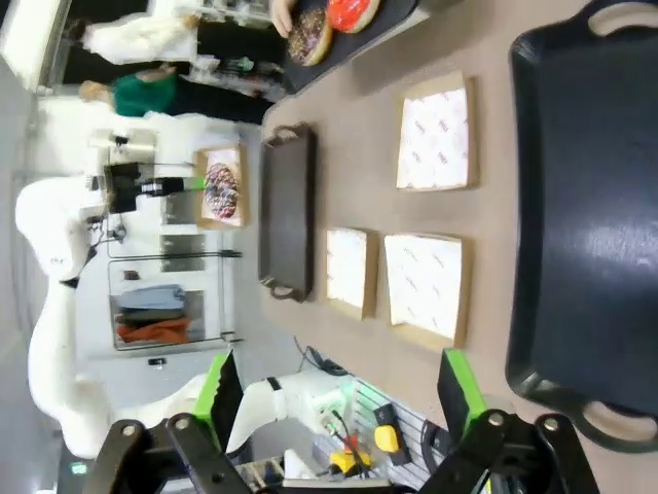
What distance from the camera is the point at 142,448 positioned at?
83 mm

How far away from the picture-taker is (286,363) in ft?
9.561

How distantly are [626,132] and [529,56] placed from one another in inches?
5.37

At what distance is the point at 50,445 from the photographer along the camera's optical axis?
2816 mm

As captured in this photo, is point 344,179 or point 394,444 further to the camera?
point 394,444

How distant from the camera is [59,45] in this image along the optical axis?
305.4 centimetres

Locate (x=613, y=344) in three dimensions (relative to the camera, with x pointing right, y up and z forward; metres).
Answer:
(0.262, -0.083, 0.274)

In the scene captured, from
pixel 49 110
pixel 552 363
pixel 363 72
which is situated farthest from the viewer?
pixel 49 110

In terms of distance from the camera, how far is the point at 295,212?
832 millimetres

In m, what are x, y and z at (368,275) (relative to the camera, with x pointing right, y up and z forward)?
(0.055, -0.032, 0.593)

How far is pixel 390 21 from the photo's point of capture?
1.163ft

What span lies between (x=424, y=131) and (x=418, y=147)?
24 millimetres

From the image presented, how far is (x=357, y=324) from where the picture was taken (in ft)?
2.123

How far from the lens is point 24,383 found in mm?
2556

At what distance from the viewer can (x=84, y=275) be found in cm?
334.6

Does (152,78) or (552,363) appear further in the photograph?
(152,78)

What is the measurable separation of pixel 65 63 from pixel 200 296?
10.777 feet

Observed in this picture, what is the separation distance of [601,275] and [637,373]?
0.101 m

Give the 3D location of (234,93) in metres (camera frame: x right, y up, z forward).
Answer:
(-0.773, 1.265, 2.662)

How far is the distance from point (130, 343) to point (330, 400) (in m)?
3.507

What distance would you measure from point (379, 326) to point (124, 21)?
85.53 inches

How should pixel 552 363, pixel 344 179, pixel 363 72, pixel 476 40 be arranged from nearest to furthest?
1. pixel 552 363
2. pixel 476 40
3. pixel 363 72
4. pixel 344 179

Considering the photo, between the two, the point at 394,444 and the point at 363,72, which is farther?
the point at 394,444
